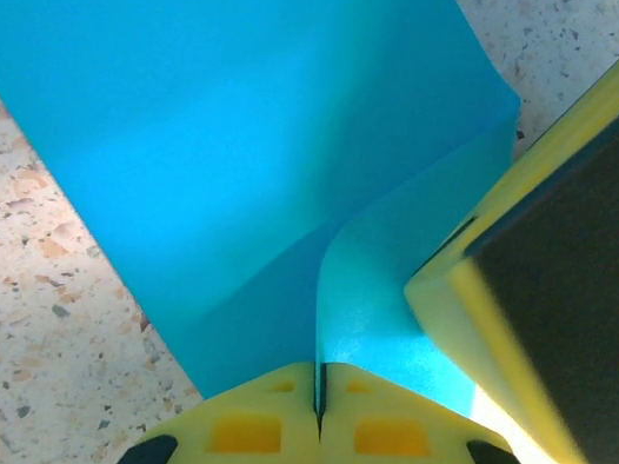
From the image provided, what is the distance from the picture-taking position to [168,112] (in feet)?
0.297

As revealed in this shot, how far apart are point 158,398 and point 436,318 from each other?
0.056 metres

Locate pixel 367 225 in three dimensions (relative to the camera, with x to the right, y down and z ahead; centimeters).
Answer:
(1.2, -0.1, 9.8)

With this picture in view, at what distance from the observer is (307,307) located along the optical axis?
9.6 centimetres

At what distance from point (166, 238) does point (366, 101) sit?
2.00 inches

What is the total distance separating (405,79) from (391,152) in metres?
0.017

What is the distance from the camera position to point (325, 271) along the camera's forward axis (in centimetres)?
9.7

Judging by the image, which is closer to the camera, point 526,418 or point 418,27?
point 526,418

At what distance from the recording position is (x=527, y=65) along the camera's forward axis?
109mm

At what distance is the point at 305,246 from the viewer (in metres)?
0.096

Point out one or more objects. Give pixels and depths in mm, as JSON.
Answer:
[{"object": "paper", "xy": [234, 114], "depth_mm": 93}]

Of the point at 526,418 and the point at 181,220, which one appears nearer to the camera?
the point at 526,418

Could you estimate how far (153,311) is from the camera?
90 millimetres

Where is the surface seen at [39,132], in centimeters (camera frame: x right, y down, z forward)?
(-5.1, -1.9, 8.6)

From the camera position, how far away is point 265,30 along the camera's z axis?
9.4 cm

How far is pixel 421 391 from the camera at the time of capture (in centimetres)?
10.0

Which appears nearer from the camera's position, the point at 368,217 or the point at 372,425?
the point at 372,425

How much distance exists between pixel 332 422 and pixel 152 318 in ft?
0.138
